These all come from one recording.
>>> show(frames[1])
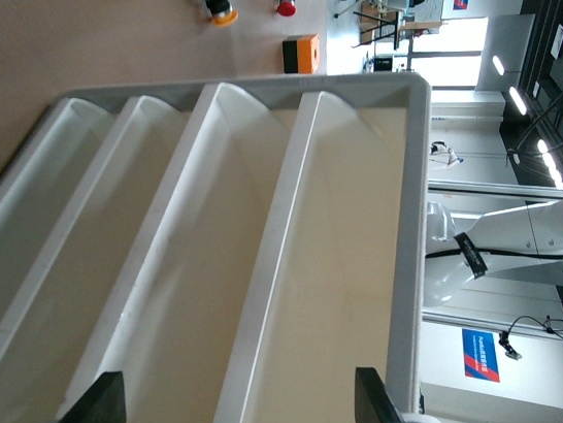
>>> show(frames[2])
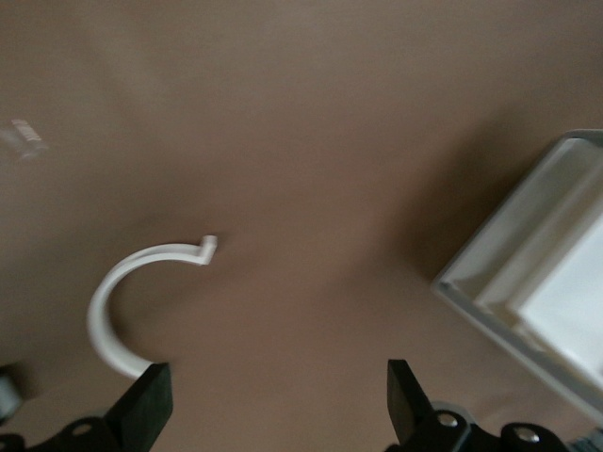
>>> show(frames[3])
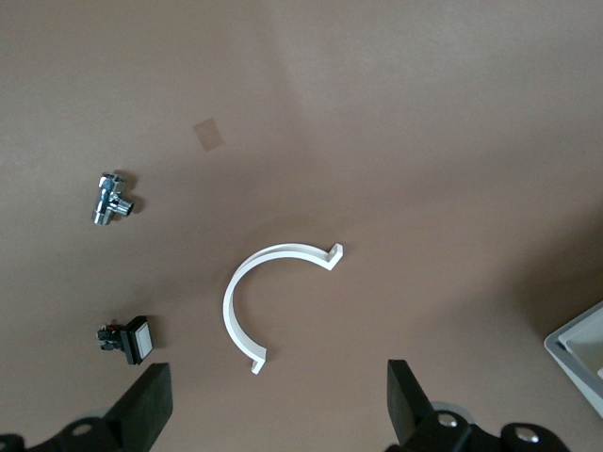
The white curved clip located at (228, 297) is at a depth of 42.6 centimeters.
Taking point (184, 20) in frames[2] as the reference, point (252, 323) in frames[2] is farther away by 11.8 centimeters.
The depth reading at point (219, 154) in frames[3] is 39.4 centimeters.
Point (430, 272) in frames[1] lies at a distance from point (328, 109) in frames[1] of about 59.2 centimeters.
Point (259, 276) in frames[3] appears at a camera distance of 44.1 centimeters.
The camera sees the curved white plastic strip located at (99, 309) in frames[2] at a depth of 37.4 centimeters.
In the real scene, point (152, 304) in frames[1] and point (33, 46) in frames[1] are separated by 23.5 centimeters, point to point.
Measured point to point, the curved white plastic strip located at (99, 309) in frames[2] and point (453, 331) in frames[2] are 47.5 centimeters apart.
